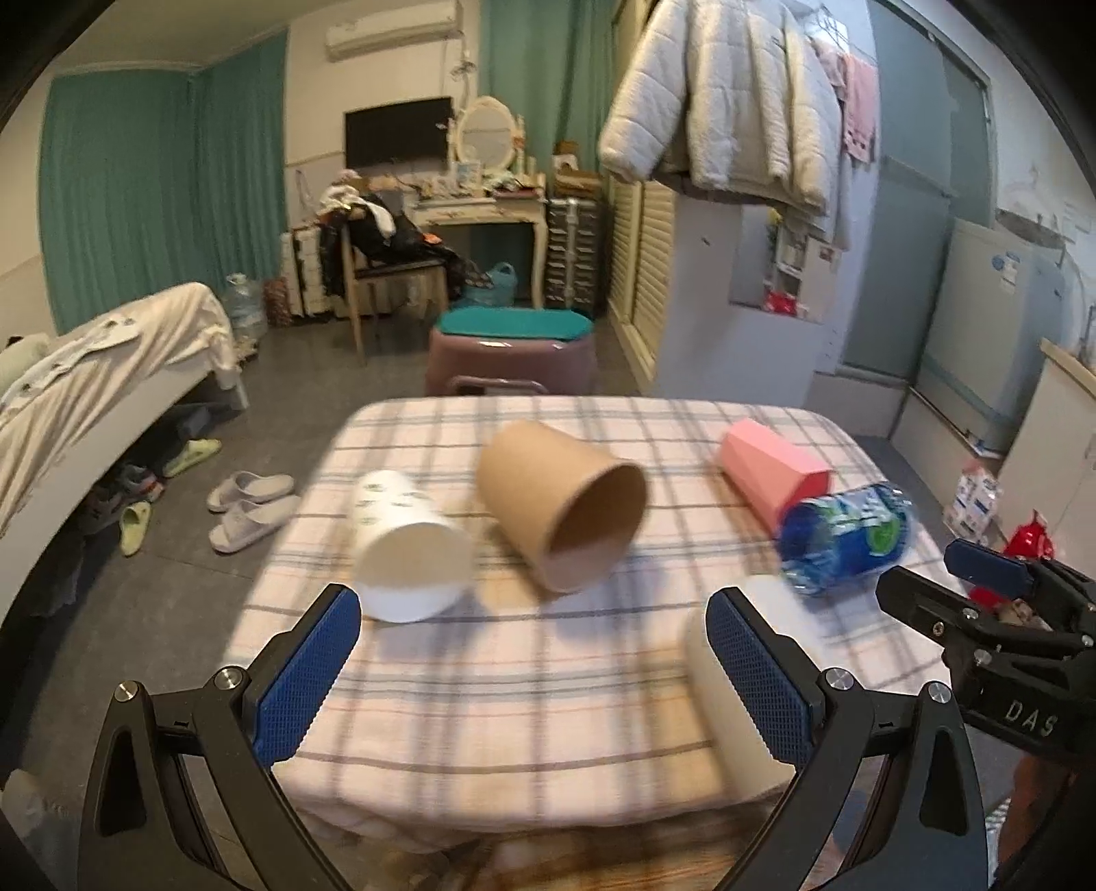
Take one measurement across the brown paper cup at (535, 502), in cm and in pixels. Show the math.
True size ~ 11.1 cm
Edge pixels: (476, 476), (630, 544)
Apparent size = sqrt((630 - 476)**2 + (544 - 476)**2) = 168 px
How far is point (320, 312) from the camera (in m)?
2.372
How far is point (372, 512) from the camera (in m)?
0.221
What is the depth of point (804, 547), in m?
0.254
